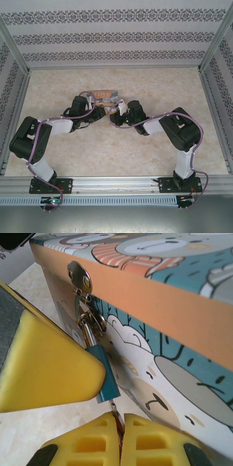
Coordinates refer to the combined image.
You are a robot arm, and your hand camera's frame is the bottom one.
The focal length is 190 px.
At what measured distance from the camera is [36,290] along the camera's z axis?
379mm

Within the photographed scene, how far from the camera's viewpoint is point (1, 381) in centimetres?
6.0

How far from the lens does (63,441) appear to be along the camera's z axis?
6.5cm

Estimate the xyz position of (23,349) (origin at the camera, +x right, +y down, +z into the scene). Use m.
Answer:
(-0.030, 0.000, 0.061)

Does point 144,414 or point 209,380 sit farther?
point 144,414

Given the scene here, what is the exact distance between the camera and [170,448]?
0.061 meters

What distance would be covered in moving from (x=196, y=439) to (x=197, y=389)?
0.084 feet

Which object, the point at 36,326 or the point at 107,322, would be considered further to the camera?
the point at 107,322

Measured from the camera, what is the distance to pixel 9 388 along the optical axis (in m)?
0.061

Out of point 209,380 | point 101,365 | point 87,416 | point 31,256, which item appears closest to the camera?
point 209,380

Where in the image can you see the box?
(189, 325)

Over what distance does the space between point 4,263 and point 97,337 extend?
0.557m

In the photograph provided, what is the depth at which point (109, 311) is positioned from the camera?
82 mm

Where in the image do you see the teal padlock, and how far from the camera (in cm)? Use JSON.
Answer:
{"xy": [106, 376], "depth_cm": 8.6}

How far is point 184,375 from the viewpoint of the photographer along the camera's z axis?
61 mm

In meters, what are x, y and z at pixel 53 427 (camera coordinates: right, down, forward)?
(-0.059, 0.073, 0.175)

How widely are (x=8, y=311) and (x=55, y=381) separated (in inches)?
1.09

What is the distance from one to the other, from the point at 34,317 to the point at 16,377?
20mm

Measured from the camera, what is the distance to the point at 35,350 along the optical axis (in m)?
0.063

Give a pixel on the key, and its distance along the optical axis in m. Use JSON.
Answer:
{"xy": [116, 411], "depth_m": 0.091}
